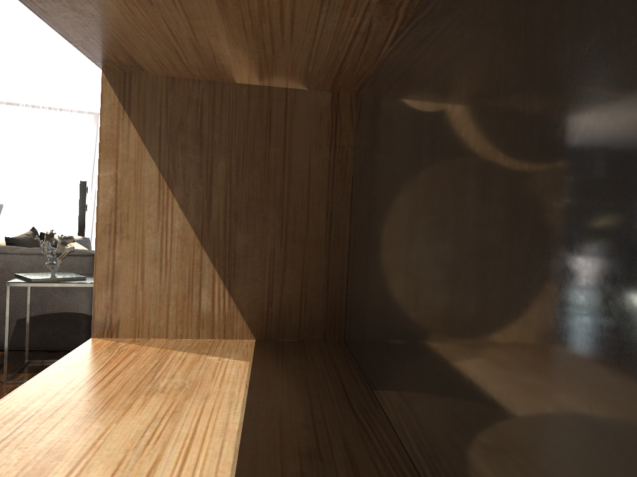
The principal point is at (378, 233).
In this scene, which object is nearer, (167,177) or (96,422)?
(96,422)

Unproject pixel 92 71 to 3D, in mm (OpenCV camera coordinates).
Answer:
(-3202, -1812, 6138)

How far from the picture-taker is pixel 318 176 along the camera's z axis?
62 cm

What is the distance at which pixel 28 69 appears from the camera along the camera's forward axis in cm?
621

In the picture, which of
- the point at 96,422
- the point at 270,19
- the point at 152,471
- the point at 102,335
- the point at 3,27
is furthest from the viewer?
the point at 3,27

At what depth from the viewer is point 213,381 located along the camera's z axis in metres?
0.45

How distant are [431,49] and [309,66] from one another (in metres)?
0.22

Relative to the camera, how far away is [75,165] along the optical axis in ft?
28.5

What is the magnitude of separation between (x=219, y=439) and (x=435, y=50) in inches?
10.6

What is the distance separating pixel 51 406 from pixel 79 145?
9.63 metres

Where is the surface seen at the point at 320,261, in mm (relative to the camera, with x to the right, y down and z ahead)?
(-66, 33, 624)

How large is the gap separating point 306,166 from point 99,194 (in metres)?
0.22

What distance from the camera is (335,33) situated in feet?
1.39

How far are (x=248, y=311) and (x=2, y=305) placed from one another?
12.3ft

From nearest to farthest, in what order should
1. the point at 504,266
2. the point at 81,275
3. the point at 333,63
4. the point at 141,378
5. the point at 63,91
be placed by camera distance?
1. the point at 504,266
2. the point at 141,378
3. the point at 333,63
4. the point at 81,275
5. the point at 63,91

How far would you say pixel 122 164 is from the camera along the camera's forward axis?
22.9 inches

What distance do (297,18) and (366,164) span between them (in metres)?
0.17

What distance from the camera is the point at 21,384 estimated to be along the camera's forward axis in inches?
118

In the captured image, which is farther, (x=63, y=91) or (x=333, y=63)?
(x=63, y=91)

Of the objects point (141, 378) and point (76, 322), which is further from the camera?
point (76, 322)

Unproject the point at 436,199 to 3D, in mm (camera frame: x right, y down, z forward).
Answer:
(31, -19, 298)

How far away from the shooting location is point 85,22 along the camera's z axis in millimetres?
426

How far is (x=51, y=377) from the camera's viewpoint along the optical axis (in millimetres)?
444
